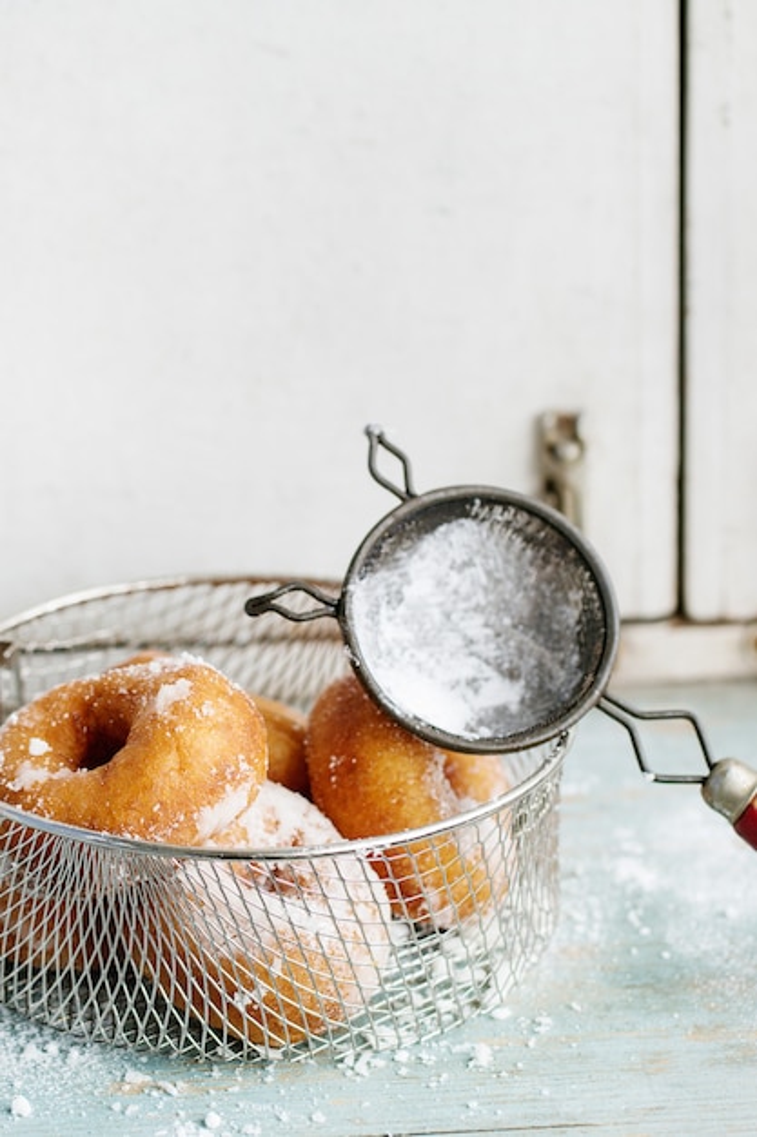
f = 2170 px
Operator: Given the sieve rim and the metal cabinet latch, return the one closer to the camera.
Robot: the sieve rim
Operator: Please check if the sieve rim's width goes beyond 11 centimetres. Write 1 for yes and 0 for no.
Robot: 0
Operator: the doughnut located at (269,929), width
I need it in cm.
Robot: approx. 6.9 centimetres
Operator: Confirm or deny: the metal hook located at (400,454) is wider than 3 centimetres. Write 1 for yes and 0 for no.
Robot: 0
